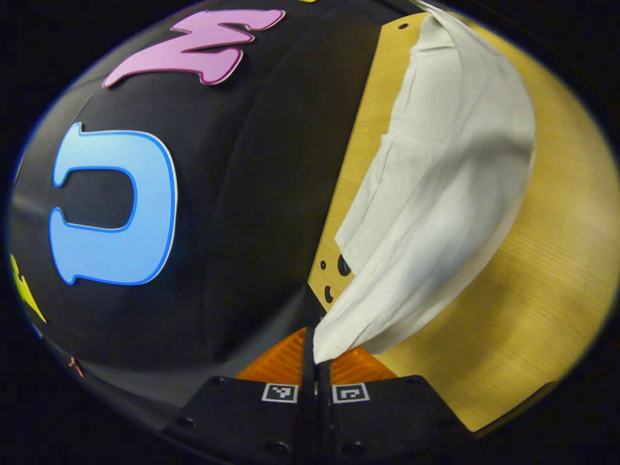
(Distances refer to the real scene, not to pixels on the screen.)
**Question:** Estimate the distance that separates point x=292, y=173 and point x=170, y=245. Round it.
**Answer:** 0.27 m

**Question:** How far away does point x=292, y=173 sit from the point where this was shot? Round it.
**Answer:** 0.38 m

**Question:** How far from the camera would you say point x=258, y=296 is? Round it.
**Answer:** 0.46 m

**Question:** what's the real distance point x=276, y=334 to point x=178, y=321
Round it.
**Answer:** 0.27 m

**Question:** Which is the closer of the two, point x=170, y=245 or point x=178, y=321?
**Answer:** point x=170, y=245

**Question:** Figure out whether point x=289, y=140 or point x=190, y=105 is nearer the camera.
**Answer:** point x=190, y=105

